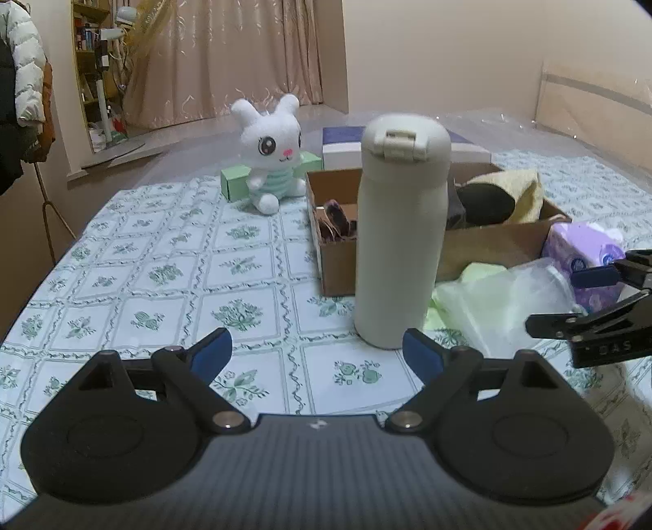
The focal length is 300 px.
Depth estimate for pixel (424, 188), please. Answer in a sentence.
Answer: The camera is 17.6 centimetres from pixel (424, 188).
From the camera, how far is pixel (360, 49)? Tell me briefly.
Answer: 111.4 centimetres.
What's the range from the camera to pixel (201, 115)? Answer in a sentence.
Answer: Its depth is about 178.8 centimetres.
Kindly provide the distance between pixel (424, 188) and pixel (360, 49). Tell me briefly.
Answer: Close to 129.6 centimetres.
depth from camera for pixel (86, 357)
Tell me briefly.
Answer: 23.4 centimetres or so.
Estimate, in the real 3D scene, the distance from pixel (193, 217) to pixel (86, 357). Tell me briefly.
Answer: Looks like 29.9 centimetres.
